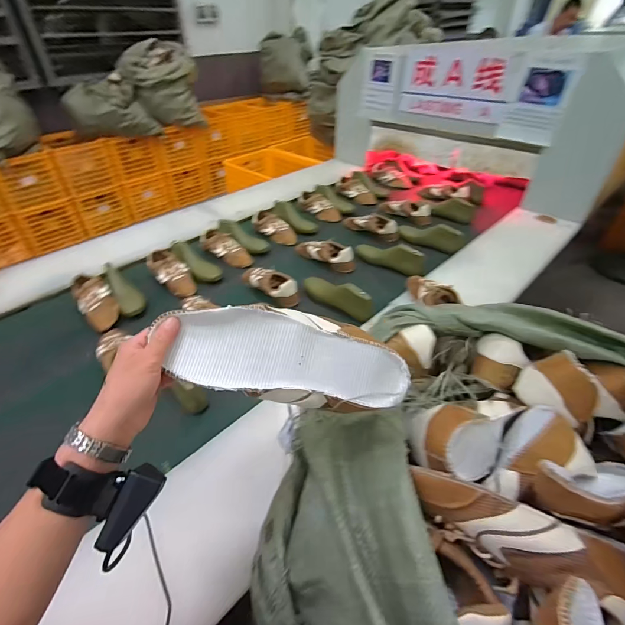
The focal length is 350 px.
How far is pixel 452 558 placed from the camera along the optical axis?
39.2 centimetres

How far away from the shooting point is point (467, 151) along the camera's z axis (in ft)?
5.289

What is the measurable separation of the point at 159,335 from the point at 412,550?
0.335 metres

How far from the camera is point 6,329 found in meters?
0.936

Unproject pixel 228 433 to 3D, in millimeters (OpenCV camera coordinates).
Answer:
(-177, 252, 723)

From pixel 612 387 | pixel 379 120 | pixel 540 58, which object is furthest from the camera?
pixel 379 120

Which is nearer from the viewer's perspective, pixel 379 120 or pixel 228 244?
pixel 228 244

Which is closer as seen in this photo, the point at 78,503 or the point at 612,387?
the point at 78,503

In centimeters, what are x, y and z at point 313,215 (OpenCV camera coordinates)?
(0.2, -45.4, 160.9)

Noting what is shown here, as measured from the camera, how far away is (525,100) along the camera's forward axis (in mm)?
1385

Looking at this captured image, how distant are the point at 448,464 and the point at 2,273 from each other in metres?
1.411

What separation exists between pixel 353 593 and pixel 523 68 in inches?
66.79

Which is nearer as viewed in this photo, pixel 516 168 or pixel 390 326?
pixel 390 326

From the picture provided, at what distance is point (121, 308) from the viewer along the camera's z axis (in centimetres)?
104.5

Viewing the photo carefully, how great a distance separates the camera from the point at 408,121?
1.728 m

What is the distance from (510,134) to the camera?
1451 mm

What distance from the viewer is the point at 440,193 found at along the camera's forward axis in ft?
5.620

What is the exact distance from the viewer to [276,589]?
43.3cm

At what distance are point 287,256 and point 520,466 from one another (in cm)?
107.4

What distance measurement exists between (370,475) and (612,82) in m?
1.541

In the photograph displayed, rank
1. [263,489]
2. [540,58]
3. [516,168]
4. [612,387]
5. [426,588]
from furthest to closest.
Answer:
[516,168]
[540,58]
[263,489]
[612,387]
[426,588]

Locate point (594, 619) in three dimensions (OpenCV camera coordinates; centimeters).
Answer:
(25.6, 27.9, 33.3)

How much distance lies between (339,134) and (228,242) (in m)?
1.127
